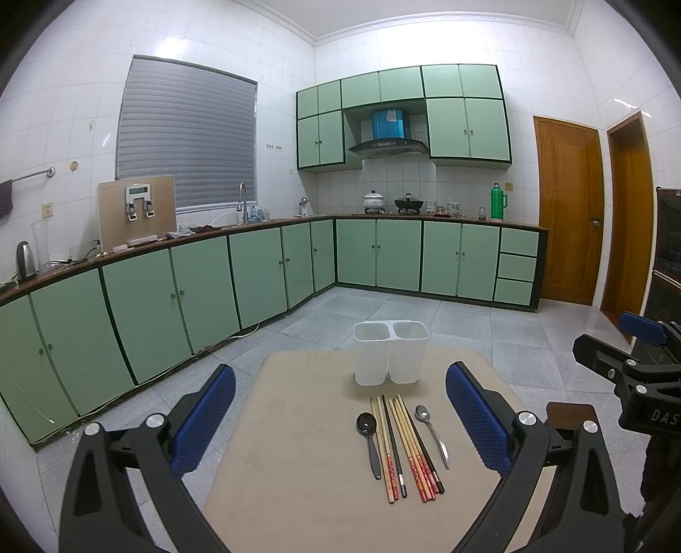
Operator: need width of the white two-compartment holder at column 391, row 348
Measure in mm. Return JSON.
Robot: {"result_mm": 142}
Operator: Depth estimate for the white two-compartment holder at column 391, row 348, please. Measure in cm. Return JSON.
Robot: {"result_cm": 49.1}
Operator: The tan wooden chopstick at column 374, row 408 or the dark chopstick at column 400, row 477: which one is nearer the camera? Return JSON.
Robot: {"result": "dark chopstick"}
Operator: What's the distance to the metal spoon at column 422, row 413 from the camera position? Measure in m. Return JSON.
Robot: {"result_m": 0.430}
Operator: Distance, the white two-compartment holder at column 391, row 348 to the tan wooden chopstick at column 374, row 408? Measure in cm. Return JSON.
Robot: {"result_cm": 12.1}
